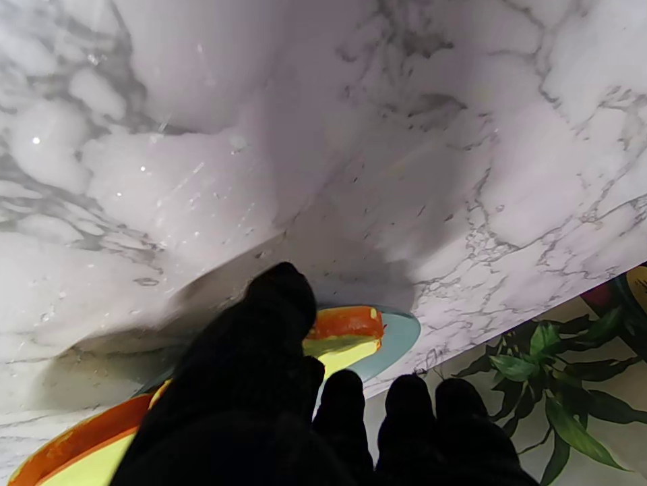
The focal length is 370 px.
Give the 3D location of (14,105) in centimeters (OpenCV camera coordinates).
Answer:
(-6.0, -2.7, 7.3)

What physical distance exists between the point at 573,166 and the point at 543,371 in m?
0.585

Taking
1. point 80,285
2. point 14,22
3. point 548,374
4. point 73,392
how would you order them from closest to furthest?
point 14,22 → point 80,285 → point 73,392 → point 548,374

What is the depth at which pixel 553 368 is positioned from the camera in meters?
0.621

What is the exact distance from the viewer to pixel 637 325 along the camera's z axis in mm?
595

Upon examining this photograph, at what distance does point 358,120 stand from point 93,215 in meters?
0.077

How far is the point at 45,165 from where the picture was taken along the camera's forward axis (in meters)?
0.085

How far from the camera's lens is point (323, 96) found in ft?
0.316

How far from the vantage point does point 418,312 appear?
26.5cm

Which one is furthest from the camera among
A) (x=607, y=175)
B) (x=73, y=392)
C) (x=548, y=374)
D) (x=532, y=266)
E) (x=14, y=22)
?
(x=548, y=374)

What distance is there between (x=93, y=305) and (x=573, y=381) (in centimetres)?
71.6

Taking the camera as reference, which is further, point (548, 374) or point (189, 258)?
point (548, 374)

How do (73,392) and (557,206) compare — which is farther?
(557,206)

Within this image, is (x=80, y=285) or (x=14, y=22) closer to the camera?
(x=14, y=22)

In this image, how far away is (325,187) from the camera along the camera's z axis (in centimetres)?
12.3

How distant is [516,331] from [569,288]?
1.118ft

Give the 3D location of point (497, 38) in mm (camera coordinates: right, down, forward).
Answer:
(47, -55, 101)

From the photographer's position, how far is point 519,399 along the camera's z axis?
615 mm

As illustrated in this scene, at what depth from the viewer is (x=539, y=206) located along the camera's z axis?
19.5 cm

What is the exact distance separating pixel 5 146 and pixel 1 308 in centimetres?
6.3

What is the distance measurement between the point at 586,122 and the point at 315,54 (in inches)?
4.92

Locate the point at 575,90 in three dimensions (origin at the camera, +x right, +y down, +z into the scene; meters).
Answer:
(0.090, -0.054, 0.130)

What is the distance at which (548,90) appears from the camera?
0.125m
